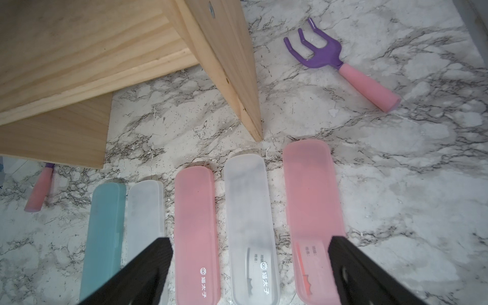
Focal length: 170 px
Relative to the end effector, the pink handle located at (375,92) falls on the right.
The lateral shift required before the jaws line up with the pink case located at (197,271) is 8 centimetres left.
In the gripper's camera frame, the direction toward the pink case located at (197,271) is down.
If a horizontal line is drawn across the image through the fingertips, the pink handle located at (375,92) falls above it.
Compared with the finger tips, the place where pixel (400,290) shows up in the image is lower.
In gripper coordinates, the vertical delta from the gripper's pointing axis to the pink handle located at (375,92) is 5 centimetres up.
